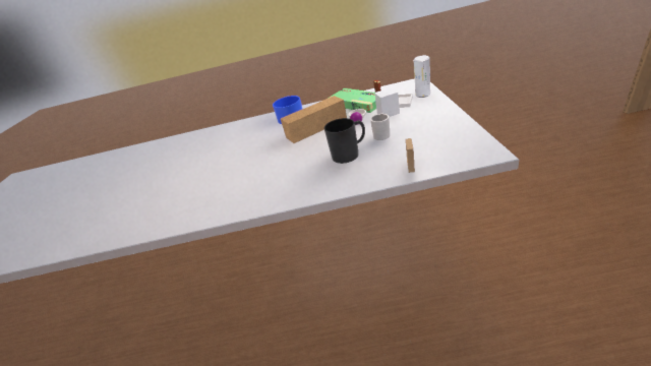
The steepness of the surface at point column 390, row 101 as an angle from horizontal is 89 deg.
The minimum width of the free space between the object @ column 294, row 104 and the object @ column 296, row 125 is 9 cm.
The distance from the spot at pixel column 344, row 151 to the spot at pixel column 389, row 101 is 29 cm.
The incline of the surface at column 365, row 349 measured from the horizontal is 0 deg.
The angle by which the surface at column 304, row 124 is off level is 90 deg.
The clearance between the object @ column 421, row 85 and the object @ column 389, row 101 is 11 cm.
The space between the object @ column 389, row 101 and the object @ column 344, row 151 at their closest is 16 cm.
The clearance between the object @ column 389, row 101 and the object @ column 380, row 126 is 9 cm.
